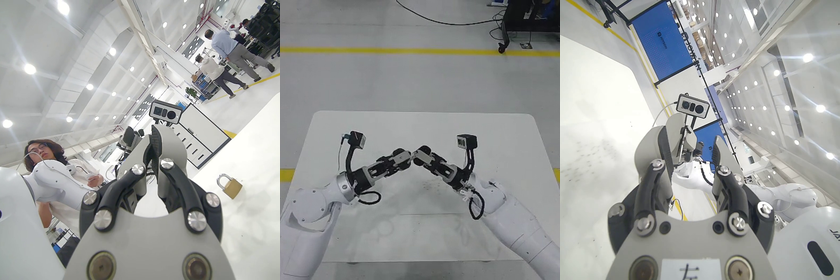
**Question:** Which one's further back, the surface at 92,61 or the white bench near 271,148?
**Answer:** The surface at 92,61

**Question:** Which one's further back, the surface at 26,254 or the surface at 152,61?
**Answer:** The surface at 152,61

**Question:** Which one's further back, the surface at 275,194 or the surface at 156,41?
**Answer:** The surface at 156,41

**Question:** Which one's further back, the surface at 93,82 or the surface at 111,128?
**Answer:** The surface at 111,128

